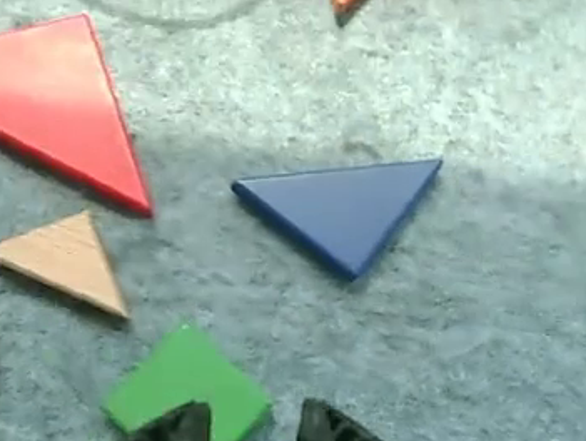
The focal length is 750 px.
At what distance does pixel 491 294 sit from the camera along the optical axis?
0.240 metres

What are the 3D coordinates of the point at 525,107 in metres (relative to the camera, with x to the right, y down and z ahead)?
(0.077, -0.037, 0.260)

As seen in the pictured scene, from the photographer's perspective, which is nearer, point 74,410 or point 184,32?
point 74,410

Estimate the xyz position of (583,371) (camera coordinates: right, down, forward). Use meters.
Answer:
(0.090, 0.047, 0.236)

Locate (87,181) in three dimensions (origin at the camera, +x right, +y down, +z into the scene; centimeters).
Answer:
(-6.3, -1.2, 23.1)

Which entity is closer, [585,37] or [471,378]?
[471,378]

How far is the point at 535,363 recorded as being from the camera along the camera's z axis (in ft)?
0.772

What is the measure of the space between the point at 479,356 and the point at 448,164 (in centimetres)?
6.3

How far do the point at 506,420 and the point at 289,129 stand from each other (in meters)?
0.114

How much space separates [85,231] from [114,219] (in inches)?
0.52

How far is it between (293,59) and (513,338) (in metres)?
0.115

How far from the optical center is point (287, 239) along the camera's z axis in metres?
0.238

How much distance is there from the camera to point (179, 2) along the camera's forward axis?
0.847 ft

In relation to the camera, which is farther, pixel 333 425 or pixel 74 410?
pixel 74 410

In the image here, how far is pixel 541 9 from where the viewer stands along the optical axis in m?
0.271

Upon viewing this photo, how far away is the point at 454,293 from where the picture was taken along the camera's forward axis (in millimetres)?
239

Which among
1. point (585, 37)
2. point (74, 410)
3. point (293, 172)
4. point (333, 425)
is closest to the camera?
point (333, 425)

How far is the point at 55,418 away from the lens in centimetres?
21.6

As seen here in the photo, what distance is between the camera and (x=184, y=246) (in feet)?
0.768

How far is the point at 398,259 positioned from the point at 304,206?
35mm

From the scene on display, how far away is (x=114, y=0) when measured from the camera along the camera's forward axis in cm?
25.6

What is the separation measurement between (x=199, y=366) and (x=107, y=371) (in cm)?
2.9

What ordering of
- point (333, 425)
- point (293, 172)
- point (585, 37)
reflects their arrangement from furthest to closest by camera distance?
1. point (585, 37)
2. point (293, 172)
3. point (333, 425)
